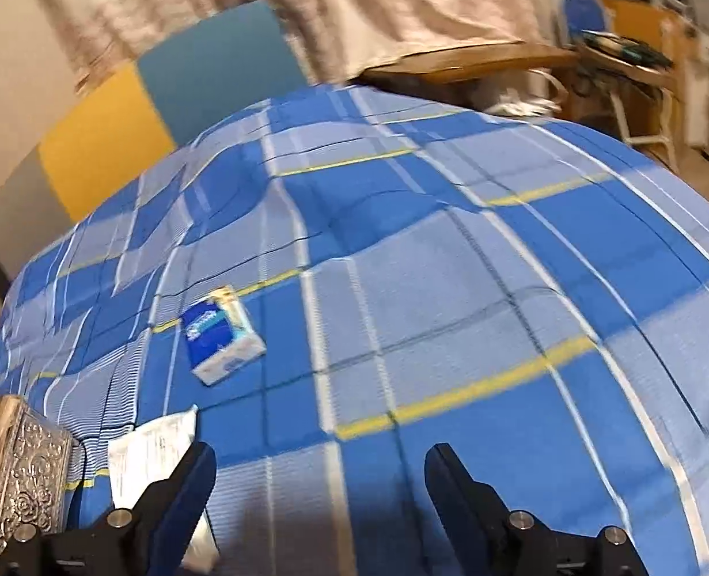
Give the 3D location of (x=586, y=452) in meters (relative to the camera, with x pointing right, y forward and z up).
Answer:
(0.121, 0.137, -0.075)

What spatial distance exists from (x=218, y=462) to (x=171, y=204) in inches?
19.17

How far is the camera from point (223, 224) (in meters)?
0.43

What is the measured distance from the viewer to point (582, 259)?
0.23 meters

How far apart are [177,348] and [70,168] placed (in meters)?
0.85

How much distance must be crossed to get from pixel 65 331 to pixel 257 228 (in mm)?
341

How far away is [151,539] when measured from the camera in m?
0.05

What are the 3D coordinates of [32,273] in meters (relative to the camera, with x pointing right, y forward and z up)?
(-0.727, 0.566, 0.077)

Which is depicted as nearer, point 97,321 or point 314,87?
point 97,321

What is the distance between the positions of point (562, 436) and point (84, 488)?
352 millimetres

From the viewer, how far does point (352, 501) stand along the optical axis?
0.16 m

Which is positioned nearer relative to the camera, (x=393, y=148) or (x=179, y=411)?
(x=179, y=411)

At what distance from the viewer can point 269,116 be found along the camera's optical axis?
563 mm

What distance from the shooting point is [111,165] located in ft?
2.45

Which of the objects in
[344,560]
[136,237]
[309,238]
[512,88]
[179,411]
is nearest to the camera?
[344,560]

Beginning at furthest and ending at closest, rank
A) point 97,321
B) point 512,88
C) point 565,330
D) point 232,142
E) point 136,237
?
point 512,88
point 136,237
point 232,142
point 97,321
point 565,330

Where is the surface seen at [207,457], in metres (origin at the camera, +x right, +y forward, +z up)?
(-0.045, 0.093, -0.051)

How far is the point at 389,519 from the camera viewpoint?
14.4 cm

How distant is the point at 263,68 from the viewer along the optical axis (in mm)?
759

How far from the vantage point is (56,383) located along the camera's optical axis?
30.5cm

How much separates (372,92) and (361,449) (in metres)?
0.65

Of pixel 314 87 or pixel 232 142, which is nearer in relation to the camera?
pixel 232 142

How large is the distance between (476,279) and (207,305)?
209mm
